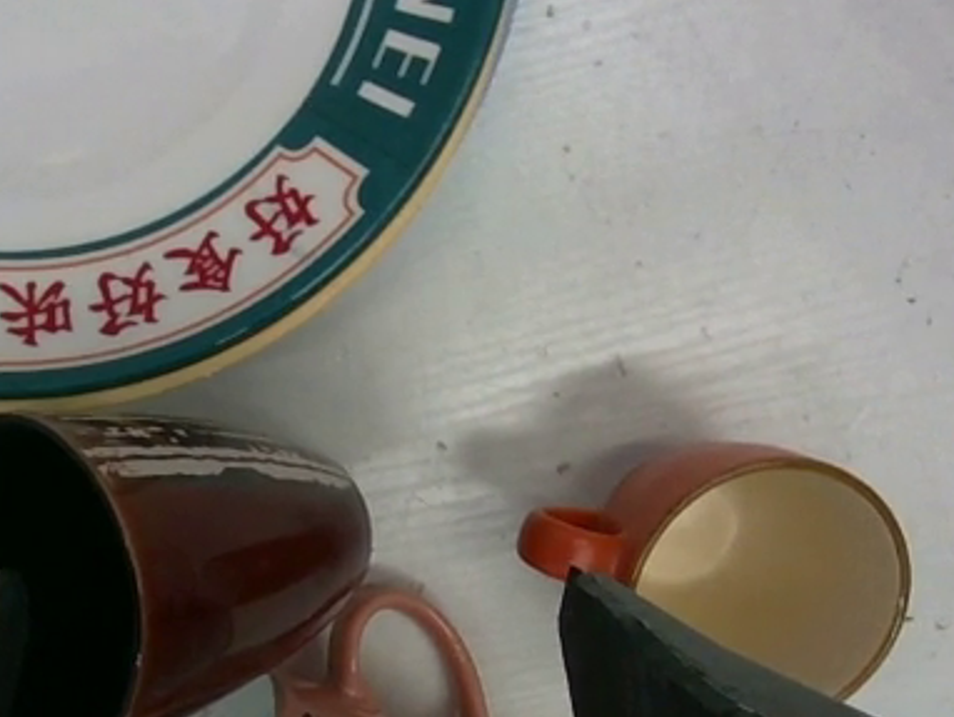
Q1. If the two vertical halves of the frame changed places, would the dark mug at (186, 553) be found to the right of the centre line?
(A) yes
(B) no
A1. (A)

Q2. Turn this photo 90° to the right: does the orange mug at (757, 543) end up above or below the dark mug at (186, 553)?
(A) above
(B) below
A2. (B)

